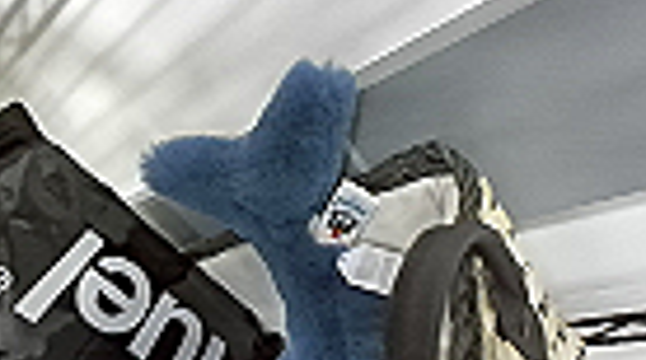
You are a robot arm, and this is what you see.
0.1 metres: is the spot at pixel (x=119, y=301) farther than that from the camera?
yes
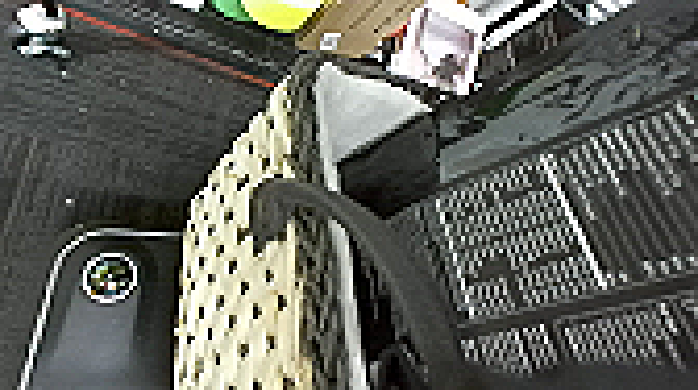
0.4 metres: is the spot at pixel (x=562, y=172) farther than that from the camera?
no
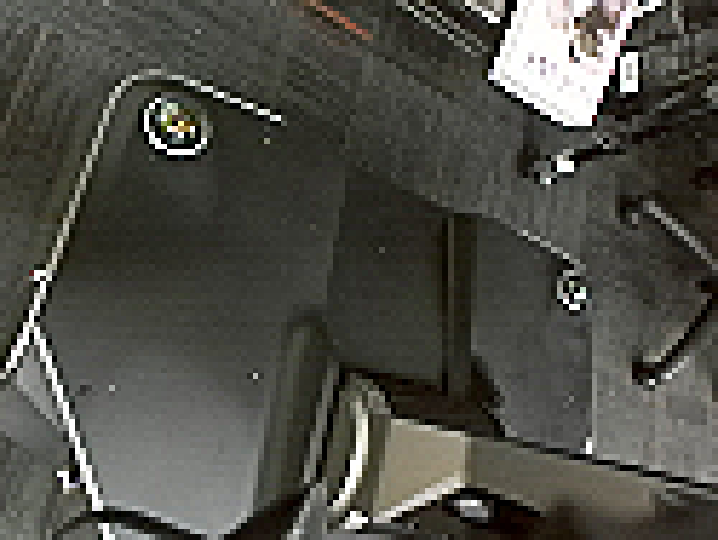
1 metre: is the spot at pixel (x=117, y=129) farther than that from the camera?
no
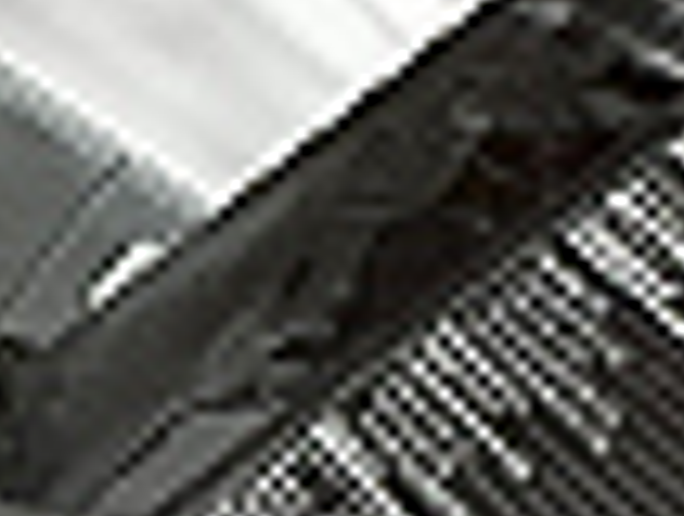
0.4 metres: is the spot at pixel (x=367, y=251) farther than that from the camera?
no
